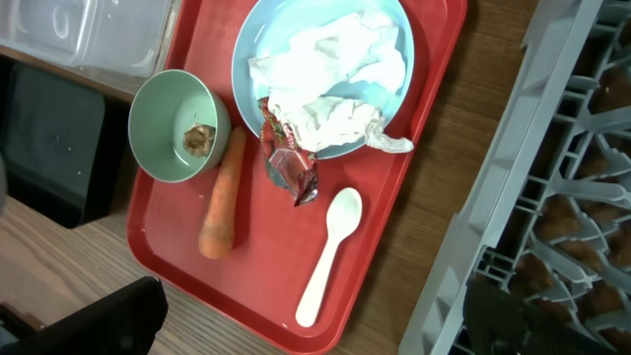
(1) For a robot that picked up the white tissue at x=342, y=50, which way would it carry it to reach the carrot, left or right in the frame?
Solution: left
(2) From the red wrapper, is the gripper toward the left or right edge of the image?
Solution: right
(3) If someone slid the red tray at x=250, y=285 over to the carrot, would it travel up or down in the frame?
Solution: up
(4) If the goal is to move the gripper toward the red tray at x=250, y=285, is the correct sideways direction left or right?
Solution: left
